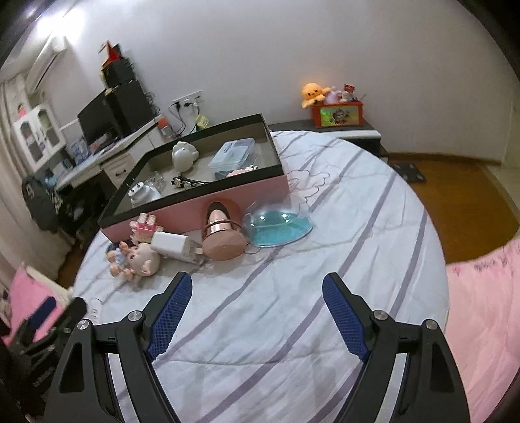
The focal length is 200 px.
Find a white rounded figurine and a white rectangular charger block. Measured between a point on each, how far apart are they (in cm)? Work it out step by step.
White rounded figurine: pixel (184, 155), depth: about 35.0 cm
White rectangular charger block: pixel (172, 245), depth: about 19.6 cm
Gap across the image: about 16.0 cm
Depth gap = 35.0 - 19.6 = 15.4 cm
Total distance = sqrt(gap across the image^2 + depth gap^2) = sqrt(16.0^2 + 15.4^2) = 22.2 cm
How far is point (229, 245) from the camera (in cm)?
19.7
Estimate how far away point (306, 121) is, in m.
1.24
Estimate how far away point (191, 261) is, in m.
0.21
